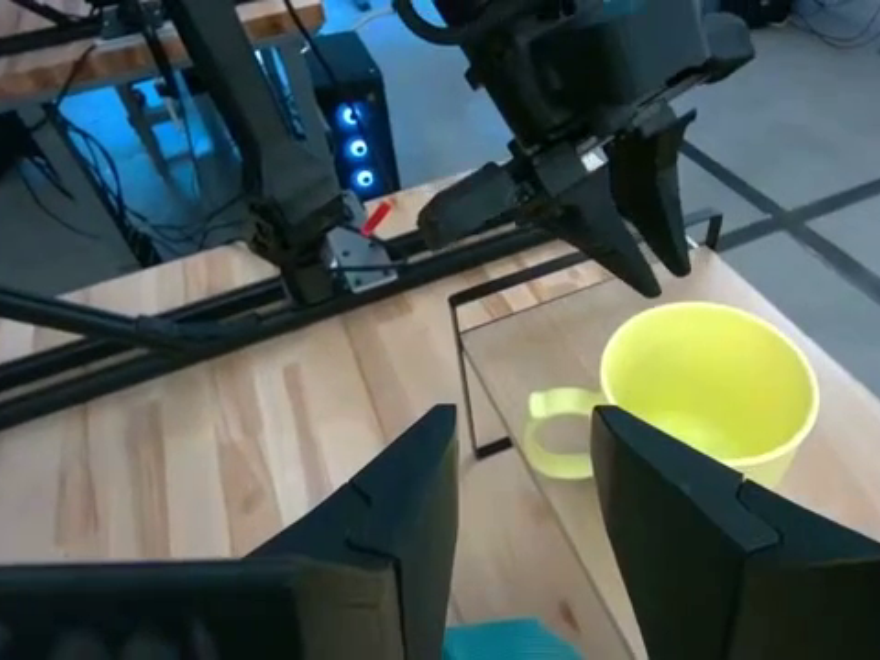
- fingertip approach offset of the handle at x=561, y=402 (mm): 151
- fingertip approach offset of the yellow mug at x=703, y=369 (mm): 164
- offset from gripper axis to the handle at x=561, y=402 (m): 0.025 to the right, 0.074 down
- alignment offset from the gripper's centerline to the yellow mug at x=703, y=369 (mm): 94 to the right, 63 down
